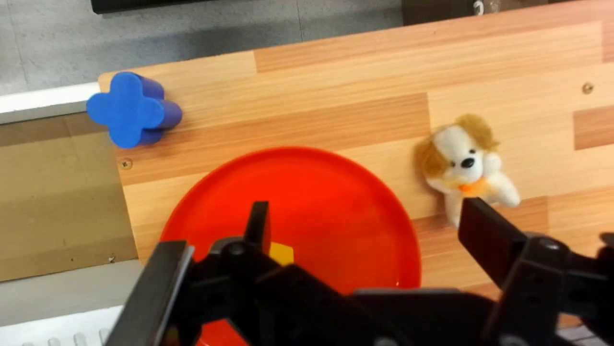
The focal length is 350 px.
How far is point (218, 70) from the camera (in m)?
0.238
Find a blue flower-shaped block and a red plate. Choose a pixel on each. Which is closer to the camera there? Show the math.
Blue flower-shaped block: pixel (133, 109), depth ≈ 20.3 cm
Red plate: pixel (339, 219), depth ≈ 25.6 cm
Depths: 20.3 < 25.6
Answer: blue flower-shaped block
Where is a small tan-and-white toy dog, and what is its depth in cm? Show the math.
Pixel: (459, 160)
Opposite edges: (437, 189), (498, 155)
Apparent span = sqrt((498 - 437)^2 + (189 - 155)^2) = 70 px
Physical span ≈ 4.4 cm
Depth = focal length * physical span / apparent span = 350 * 4.4 / 70 = 22.0 cm
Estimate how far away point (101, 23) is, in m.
0.785
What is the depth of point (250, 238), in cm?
12.1
